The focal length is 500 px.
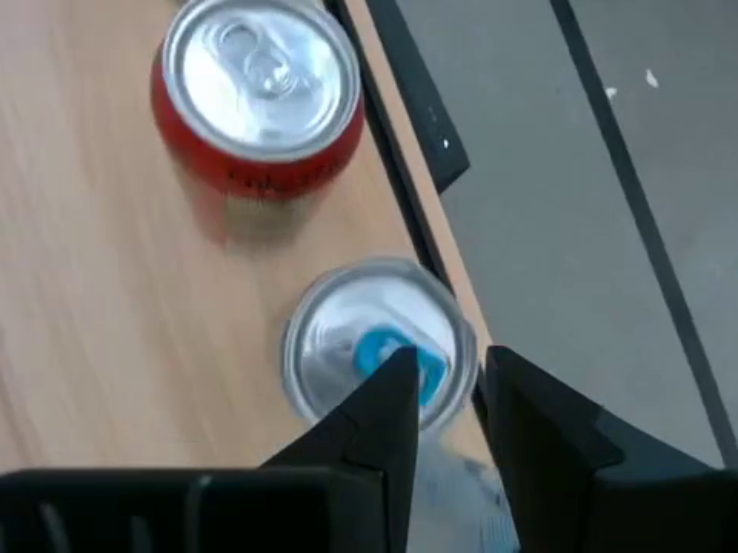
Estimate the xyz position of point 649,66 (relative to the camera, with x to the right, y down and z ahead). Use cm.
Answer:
(90.3, -67.6, 152.5)

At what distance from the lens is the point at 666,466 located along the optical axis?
0.055 m

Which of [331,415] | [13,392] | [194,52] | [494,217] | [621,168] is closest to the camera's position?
[331,415]

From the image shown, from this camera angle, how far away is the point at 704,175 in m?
1.537

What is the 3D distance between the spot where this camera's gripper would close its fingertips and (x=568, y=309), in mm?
1350

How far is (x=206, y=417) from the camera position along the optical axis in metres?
0.245

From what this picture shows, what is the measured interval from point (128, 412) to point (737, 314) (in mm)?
1844

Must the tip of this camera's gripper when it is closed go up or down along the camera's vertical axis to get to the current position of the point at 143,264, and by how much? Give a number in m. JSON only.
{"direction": "up", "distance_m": 0.025}

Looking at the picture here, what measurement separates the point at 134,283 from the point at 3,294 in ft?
0.172

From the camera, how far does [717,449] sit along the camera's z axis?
1461 mm

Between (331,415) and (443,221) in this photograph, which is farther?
(443,221)

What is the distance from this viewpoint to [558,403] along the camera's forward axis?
74 millimetres

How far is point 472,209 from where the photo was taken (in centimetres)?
130.8

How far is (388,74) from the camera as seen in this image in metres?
0.323

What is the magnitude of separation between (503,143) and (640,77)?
0.575 m

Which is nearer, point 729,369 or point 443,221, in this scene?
point 443,221

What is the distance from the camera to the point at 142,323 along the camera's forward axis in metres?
0.245

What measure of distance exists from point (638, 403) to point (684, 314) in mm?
329

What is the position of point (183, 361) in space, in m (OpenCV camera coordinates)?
(-0.088, 0.041, 0.247)

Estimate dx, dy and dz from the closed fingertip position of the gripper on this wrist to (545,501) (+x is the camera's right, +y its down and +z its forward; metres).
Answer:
(0.007, 0.014, -0.036)

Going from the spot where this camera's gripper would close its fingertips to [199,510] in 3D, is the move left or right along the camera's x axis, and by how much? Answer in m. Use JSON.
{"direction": "left", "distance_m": 0.032}

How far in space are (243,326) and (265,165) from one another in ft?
0.429

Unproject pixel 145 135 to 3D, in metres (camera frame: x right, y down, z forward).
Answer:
(-0.111, -0.070, 0.258)

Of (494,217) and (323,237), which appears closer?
(323,237)

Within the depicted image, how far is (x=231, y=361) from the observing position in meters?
0.252

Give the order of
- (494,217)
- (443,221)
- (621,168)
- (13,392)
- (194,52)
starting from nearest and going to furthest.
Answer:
1. (194,52)
2. (13,392)
3. (443,221)
4. (494,217)
5. (621,168)

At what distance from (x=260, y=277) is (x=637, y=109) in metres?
1.613
